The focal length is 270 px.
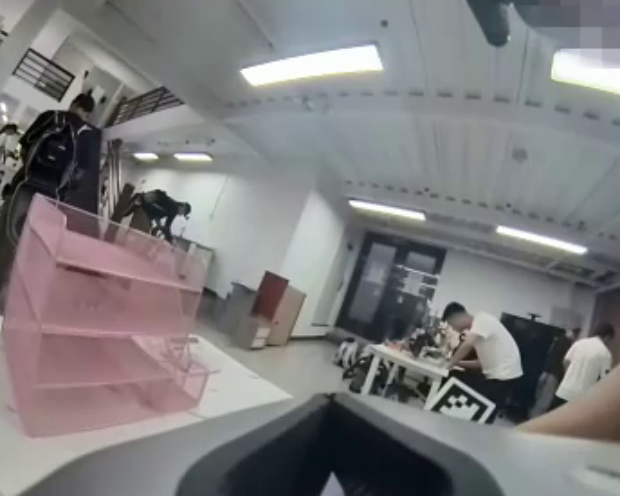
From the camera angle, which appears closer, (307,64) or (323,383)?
(307,64)

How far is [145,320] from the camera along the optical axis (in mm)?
387

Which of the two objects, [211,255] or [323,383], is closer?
[323,383]

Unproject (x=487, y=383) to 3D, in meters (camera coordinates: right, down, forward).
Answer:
(1.459, 1.105, 1.830)

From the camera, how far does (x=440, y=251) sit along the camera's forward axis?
475.7 cm

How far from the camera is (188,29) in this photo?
2162 mm

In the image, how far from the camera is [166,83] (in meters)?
2.79

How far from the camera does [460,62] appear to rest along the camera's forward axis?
163.8 centimetres

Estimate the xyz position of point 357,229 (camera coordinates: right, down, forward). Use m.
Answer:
(0.955, -0.367, 5.384)

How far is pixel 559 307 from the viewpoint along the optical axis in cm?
370.1

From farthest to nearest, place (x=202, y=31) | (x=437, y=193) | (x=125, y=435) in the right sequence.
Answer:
(x=437, y=193)
(x=202, y=31)
(x=125, y=435)

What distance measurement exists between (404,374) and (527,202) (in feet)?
9.55

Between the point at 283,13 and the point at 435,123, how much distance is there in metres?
1.69

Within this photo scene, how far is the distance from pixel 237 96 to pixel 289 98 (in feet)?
2.49

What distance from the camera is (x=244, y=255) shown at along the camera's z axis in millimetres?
4190

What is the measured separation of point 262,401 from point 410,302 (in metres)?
4.63

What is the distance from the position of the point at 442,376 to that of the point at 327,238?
3.22m

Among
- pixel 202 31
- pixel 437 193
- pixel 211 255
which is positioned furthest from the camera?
pixel 211 255

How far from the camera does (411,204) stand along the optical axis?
4089mm

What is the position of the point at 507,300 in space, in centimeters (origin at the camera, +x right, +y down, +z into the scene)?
(355.9, 91.4, 417.6)

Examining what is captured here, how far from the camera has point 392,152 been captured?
3.22m

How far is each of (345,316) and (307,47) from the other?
4.44 meters
